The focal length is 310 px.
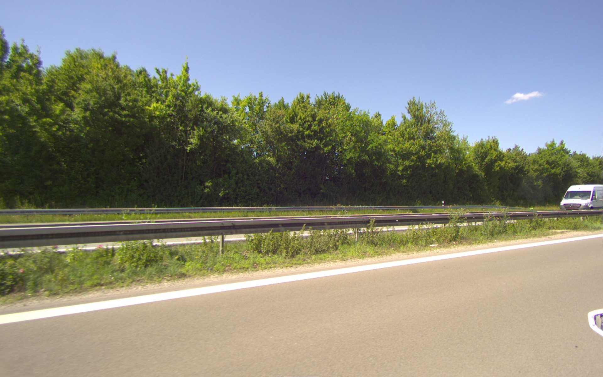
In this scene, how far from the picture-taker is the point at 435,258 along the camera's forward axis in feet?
23.2

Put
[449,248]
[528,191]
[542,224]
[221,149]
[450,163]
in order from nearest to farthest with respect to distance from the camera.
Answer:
[449,248] < [542,224] < [221,149] < [450,163] < [528,191]

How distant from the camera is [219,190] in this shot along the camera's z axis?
28098mm

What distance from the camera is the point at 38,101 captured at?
73.5 feet

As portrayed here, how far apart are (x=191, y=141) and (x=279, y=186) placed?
9.57 meters

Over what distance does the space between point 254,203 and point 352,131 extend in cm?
1516

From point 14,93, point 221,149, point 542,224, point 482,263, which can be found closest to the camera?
point 482,263

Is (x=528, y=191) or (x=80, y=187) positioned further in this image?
(x=528, y=191)

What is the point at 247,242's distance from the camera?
7.59 metres

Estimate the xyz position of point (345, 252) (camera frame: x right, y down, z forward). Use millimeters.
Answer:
(995, 1414, 7353)

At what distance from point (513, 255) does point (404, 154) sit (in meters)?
36.3

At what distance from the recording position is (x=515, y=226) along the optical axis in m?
12.4

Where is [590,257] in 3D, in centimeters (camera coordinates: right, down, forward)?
(687, 153, 741)

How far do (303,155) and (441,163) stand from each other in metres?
23.2

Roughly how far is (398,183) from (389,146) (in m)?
4.83

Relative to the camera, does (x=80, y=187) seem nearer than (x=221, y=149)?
Yes

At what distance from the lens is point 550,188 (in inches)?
2546

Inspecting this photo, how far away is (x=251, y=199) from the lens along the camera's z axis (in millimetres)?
30775

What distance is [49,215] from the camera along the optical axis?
19.2 meters

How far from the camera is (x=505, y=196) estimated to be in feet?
182

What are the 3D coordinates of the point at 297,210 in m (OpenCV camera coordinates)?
(-0.57, 1.76, 28.55)

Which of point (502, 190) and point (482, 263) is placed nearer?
point (482, 263)

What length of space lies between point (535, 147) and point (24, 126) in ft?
255
